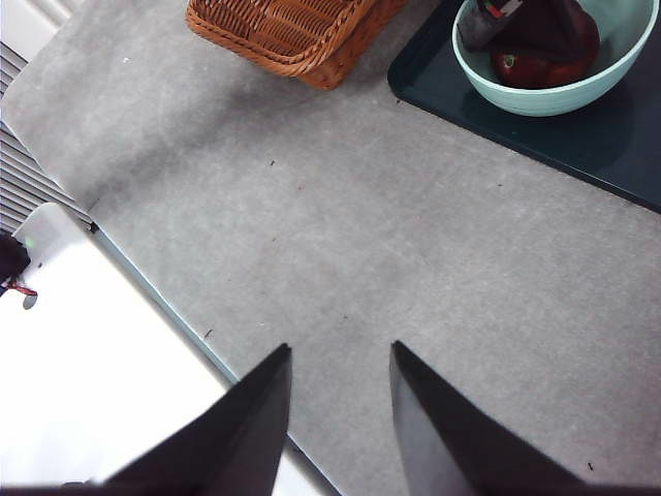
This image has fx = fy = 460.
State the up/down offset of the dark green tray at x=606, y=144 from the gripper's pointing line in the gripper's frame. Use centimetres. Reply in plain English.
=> Should be 2.4cm up.
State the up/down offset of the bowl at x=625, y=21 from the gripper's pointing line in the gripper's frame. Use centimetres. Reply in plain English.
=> Should be 9.9cm up.
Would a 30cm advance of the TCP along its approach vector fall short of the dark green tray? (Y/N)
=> N.
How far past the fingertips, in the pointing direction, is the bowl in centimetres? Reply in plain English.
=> 22.4cm more.
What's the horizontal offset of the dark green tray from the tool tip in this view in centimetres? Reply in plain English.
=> 17.4cm right or so.
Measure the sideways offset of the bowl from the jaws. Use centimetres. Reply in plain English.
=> It comes to 18.2cm right.
